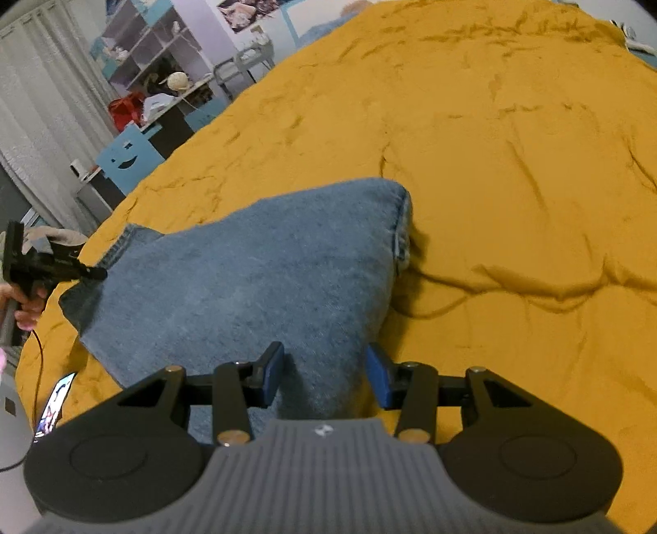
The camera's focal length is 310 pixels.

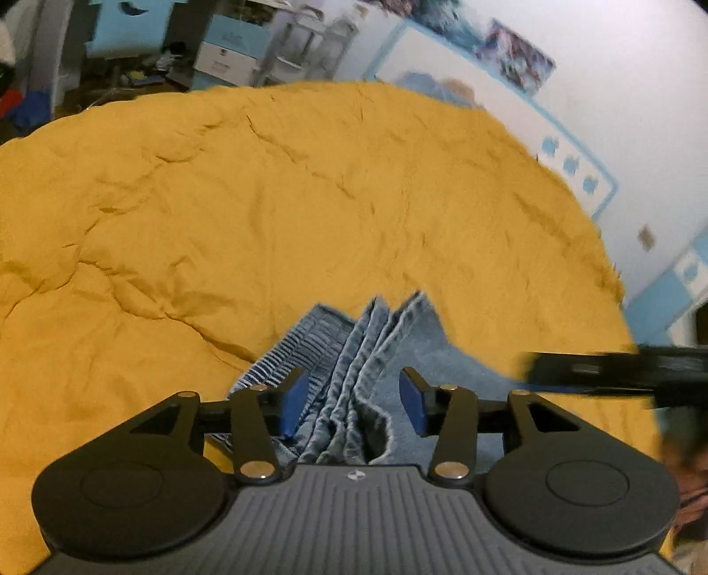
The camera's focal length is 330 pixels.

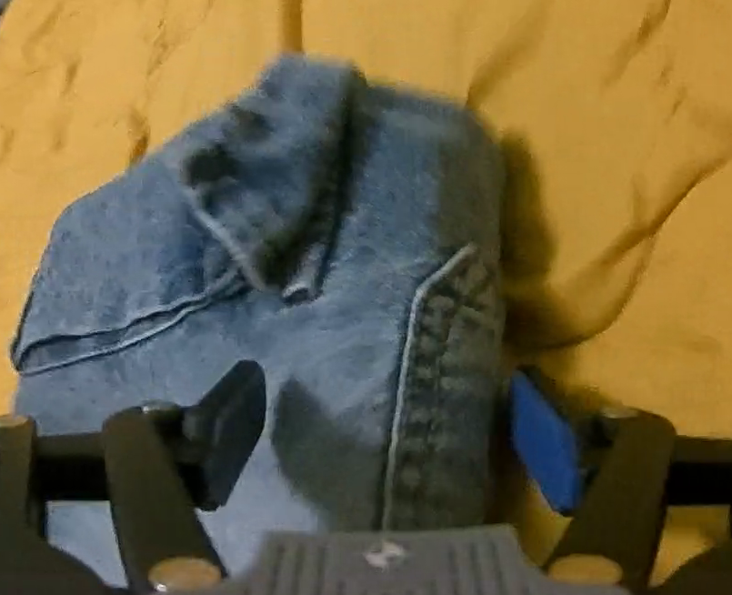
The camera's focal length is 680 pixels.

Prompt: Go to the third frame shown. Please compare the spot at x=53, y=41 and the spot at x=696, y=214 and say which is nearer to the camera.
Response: the spot at x=696, y=214

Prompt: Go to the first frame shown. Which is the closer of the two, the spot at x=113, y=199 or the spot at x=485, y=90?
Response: the spot at x=485, y=90

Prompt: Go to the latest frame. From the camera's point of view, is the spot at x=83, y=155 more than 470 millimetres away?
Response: yes

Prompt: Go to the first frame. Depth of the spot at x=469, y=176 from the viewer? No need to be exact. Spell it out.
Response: two hundred ninety-four millimetres

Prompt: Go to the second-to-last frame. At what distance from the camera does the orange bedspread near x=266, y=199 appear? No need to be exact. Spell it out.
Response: three hundred seventy-six millimetres

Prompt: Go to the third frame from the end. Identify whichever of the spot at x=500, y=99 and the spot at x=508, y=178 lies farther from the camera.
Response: the spot at x=500, y=99

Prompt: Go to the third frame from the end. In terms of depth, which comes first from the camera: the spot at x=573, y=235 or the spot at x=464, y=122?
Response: the spot at x=573, y=235

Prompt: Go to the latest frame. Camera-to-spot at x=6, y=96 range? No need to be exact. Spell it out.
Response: nine hundred thirty-four millimetres

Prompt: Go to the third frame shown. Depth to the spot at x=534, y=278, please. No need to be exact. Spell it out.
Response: one hundred eighty-seven millimetres

